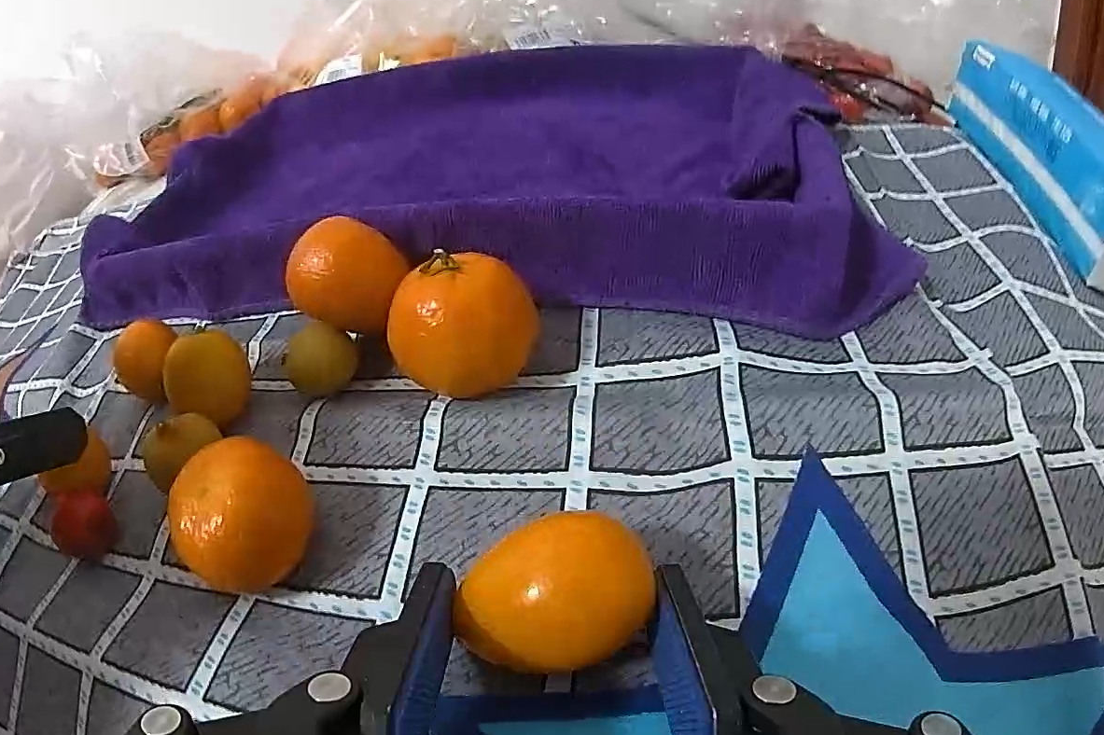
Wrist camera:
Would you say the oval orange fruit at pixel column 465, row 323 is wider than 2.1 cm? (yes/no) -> Yes.
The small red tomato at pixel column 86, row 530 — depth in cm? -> The small red tomato at pixel column 86, row 530 sits about 13.8 cm away.
